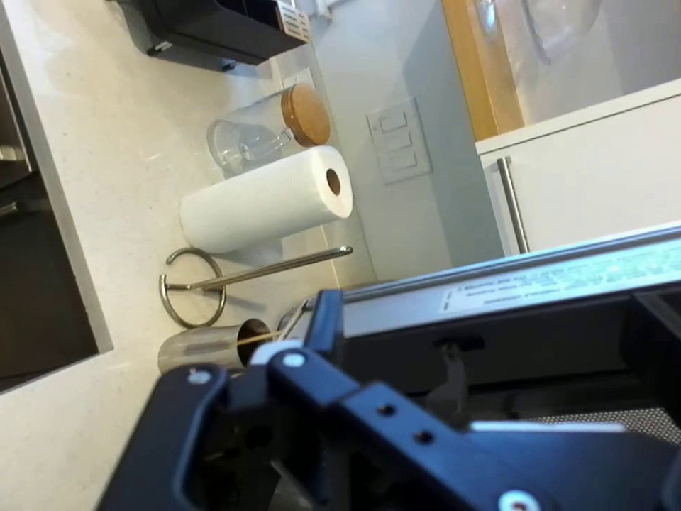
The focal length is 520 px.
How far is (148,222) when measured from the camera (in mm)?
857

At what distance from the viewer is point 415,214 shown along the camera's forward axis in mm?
1225

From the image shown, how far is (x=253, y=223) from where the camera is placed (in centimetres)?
86.4

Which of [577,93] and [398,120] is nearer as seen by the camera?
[577,93]

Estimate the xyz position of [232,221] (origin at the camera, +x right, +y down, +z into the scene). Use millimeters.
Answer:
(-176, -56, 875)

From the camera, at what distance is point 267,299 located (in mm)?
1070

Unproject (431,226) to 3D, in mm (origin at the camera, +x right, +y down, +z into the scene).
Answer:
(215, -70, 1212)

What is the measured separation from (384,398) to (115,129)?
85.6 centimetres

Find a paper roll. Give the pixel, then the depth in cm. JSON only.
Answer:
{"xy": [262, 199], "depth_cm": 83.6}

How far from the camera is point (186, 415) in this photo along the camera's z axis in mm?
99

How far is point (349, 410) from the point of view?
9.2 cm

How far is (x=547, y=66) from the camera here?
3.256 feet

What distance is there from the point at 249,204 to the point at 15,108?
1.094 ft

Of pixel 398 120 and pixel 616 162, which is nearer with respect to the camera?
pixel 616 162

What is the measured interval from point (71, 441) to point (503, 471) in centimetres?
73.8

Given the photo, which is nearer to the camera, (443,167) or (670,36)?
(670,36)

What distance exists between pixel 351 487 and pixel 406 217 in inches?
45.47

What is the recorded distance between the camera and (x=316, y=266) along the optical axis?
48.88 inches
